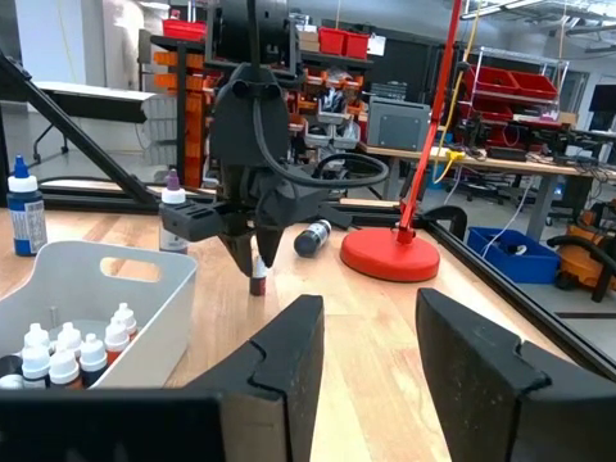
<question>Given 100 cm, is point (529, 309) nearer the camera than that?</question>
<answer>Yes</answer>
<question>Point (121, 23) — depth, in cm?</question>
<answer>491.3 cm</answer>
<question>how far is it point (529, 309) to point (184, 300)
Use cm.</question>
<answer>40.3 cm</answer>
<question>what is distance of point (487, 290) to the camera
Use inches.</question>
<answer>21.5 in</answer>
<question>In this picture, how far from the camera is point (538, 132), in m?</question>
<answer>3.569 m</answer>
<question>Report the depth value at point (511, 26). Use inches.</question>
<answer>197.0 in</answer>
